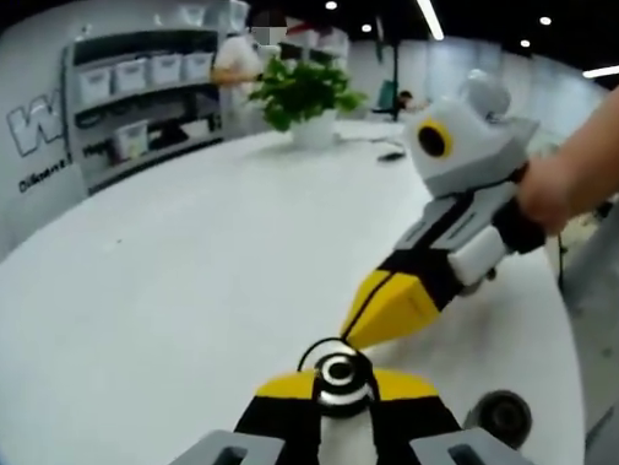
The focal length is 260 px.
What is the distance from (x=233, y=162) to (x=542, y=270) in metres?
0.77

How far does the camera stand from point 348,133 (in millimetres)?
1090

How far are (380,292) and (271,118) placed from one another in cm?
74.5

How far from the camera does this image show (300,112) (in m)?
0.72

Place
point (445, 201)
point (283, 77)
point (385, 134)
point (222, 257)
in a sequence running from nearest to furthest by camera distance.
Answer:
point (445, 201) → point (222, 257) → point (283, 77) → point (385, 134)

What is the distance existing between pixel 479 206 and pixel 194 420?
22.1 cm

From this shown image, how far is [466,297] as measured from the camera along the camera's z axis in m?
0.20

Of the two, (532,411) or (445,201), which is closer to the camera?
(532,411)

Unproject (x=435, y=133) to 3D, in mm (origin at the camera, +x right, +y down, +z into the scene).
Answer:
(81, -68, 149)

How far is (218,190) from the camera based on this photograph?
504mm

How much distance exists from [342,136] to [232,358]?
97.4 centimetres

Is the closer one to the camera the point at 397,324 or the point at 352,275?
the point at 397,324

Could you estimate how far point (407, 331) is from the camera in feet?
0.40

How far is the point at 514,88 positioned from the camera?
10.305 feet

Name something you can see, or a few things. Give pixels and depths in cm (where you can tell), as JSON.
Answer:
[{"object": "small metal wheel", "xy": [338, 376], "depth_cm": 13.1}, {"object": "rubber ring", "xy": [313, 351]}]

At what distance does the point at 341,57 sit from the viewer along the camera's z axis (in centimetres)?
376.2

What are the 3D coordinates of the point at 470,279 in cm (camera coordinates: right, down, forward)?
(8.1, 2.3, 11.3)

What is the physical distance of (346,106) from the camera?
0.75 metres
